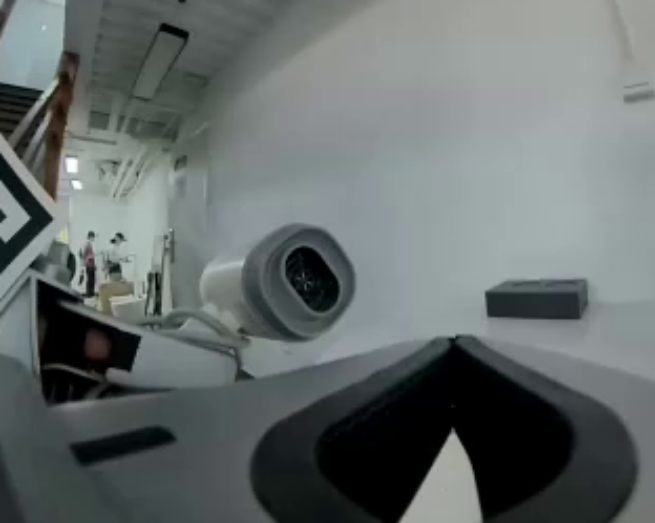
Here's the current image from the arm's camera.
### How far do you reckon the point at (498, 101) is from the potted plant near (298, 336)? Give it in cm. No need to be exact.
not visible

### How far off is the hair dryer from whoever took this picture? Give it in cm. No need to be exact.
19 cm

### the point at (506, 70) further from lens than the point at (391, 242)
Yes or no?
no

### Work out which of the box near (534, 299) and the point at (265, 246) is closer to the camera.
the point at (265, 246)

